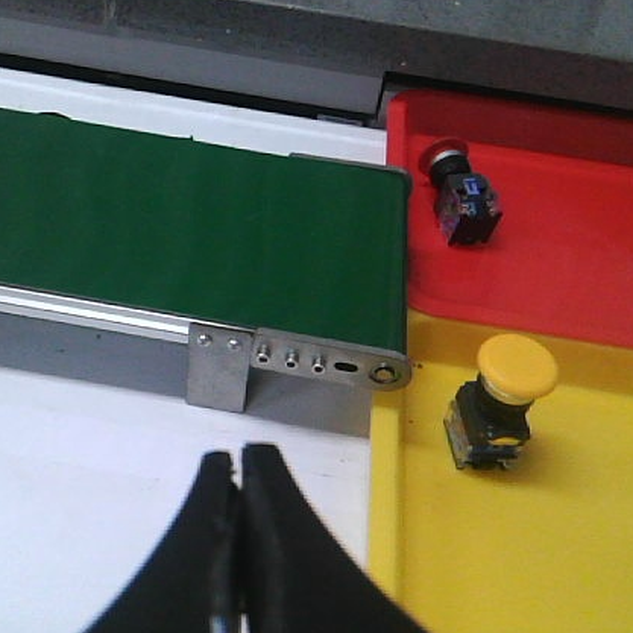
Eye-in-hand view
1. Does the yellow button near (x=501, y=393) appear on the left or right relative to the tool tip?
Right.
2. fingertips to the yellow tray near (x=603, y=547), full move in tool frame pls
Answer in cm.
The gripper should go 18.1 cm right, 17.7 cm down and 21.5 cm forward.
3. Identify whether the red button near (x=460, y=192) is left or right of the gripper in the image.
That's right.
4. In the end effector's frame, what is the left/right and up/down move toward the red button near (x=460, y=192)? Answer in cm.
The in-plane displacement from the gripper axis to the red button near (x=460, y=192) amounts to 14.9 cm right and 3.8 cm down.
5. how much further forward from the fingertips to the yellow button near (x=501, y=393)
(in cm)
I'd say 22.1 cm.
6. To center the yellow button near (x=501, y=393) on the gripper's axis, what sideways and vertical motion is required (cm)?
Shift 12.3 cm right and 9.4 cm down.
